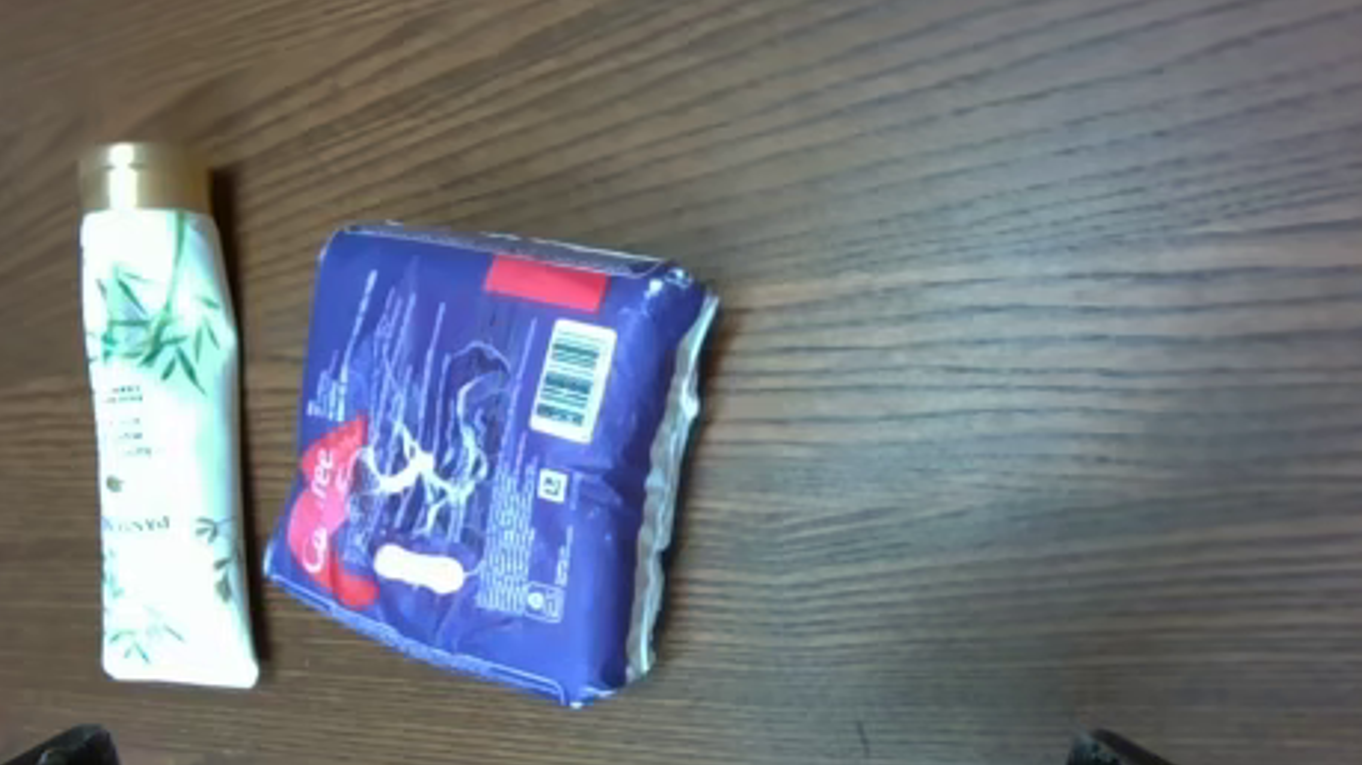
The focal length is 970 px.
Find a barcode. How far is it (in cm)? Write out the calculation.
Pixel: (577, 363)
Opposite edges: (560, 434), (586, 325)
Size in pixels = √((586 − 560)² + (434 − 325)²) = 112 px
True size ≈ 3.2 cm
Distance from the camera = focal length × true size ÷ size in pixels = 970 × 3.2 ÷ 112 = 27.7 cm
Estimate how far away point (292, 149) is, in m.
0.39
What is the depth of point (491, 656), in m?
0.28
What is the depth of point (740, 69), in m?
0.32
